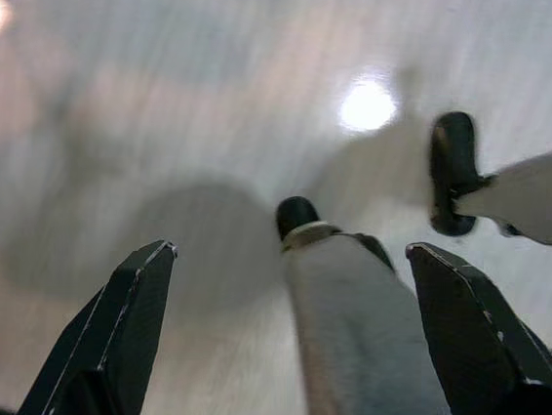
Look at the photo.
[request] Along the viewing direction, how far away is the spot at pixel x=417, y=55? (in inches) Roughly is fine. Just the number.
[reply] 22
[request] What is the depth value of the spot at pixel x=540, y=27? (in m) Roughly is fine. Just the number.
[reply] 0.56
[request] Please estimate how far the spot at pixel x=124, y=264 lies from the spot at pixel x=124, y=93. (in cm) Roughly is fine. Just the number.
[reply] 55
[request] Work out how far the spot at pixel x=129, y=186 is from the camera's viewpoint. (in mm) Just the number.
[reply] 599
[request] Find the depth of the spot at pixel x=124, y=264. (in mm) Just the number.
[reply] 89
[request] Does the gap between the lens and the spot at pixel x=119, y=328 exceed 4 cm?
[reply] Yes
